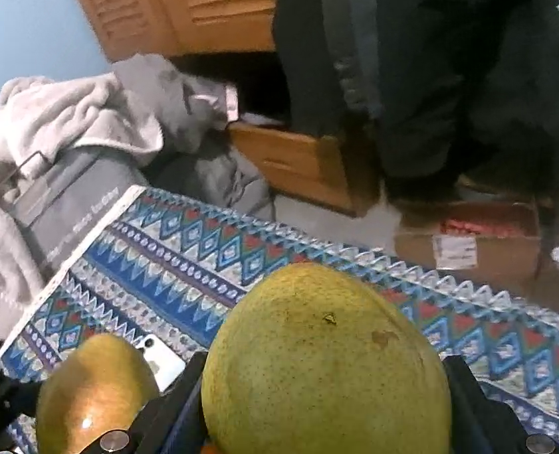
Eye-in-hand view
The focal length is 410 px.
depth at the spot at (78,276) - 52.8cm
lens-to-spot at (131,170) distance - 64.6cm
more distant: the spot at (496,342) or the spot at (290,365) - the spot at (496,342)
